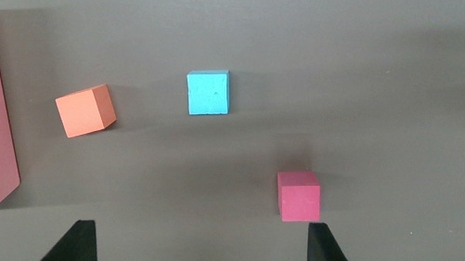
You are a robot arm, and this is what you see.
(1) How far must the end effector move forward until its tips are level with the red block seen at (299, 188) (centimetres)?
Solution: 38cm.
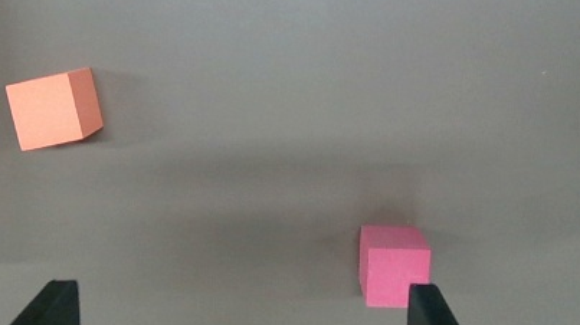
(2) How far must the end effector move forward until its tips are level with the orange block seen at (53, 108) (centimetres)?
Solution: 34cm.
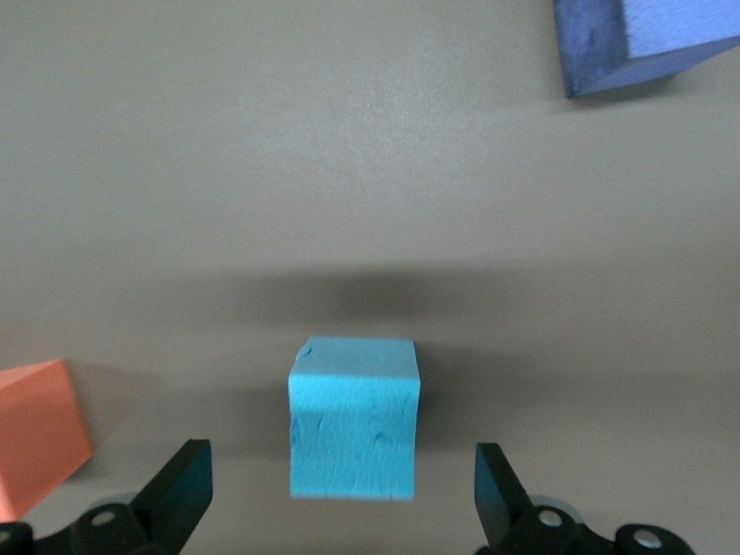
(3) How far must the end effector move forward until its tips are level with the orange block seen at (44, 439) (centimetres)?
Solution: 7cm.
